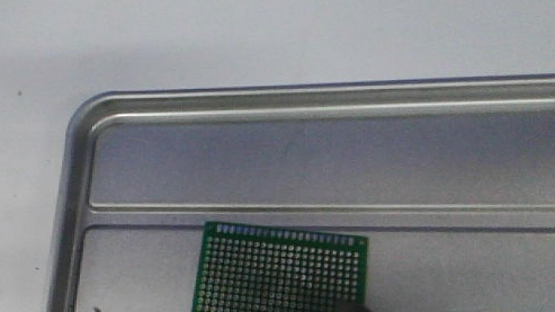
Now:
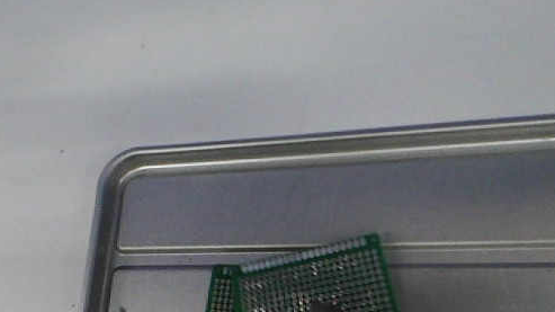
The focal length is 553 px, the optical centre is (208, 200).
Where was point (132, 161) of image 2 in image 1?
[106, 107]
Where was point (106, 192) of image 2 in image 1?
[75, 141]
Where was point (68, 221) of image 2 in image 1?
[29, 173]
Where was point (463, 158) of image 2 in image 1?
[473, 116]
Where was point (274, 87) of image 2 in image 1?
[267, 32]
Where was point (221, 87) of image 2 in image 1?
[208, 29]
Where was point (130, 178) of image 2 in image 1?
[103, 126]
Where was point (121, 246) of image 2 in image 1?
[93, 202]
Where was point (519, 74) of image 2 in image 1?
[529, 31]
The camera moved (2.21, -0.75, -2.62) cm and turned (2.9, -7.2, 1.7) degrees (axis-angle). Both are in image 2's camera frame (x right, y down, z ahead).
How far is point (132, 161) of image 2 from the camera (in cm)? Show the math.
In image 1: (106, 107)
Lens distortion: small
Without the rotation = (106, 107) rotated by (-2.9, 7.2, -1.7) degrees = (175, 139)
Disparity in x = 175 − 132 = 43 px
Pixels from centre = 175 − 208 = -33 px
Depth = (focal length × move right − pixels from centre × move ahead) ÷ disparity = (553 × 2.21 − (-33) × (-2.62)) ÷ 43 = (1222.13 − 86.46) ÷ 43 = 1135.67 ÷ 43 = 26.4 cm
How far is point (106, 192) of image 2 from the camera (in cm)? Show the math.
In image 1: (75, 141)
Lens distortion: small
Without the rotation = (75, 141) rotated by (-2.9, 7.2, -1.7) degrees = (146, 173)
Disparity in x = 146 − 106 = 40 px
Pixels from centre = 146 − 208 = -62 px
Depth = (focal length × move right − pixels from centre × move ahead) ÷ disparity = (553 × 2.21 − (-62) × (-2.62)) ÷ 40 = (1222.13 − 162.44) ÷ 40 = 1059.69 ÷ 40 = 26.5 cm
